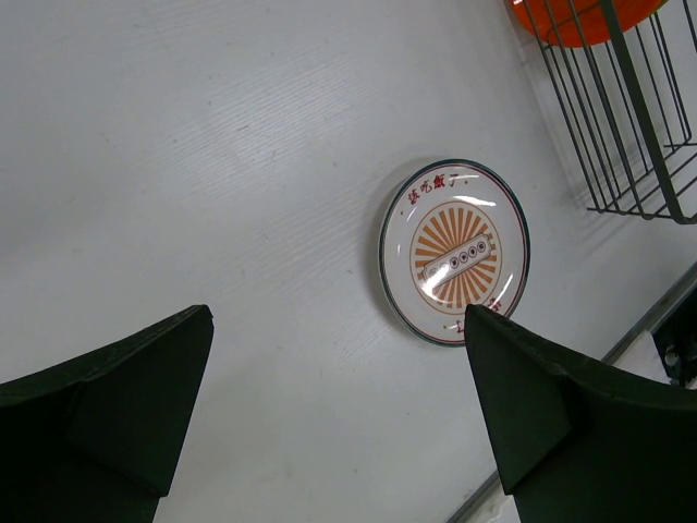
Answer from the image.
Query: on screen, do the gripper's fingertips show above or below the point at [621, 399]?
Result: Above.
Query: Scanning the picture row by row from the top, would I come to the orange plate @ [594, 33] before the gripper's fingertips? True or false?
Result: True.
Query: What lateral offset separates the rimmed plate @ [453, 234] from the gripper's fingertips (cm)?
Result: 10.6 cm right.
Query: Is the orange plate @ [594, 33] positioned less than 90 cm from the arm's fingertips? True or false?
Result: True.
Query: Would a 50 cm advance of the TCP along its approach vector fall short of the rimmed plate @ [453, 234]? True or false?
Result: False.
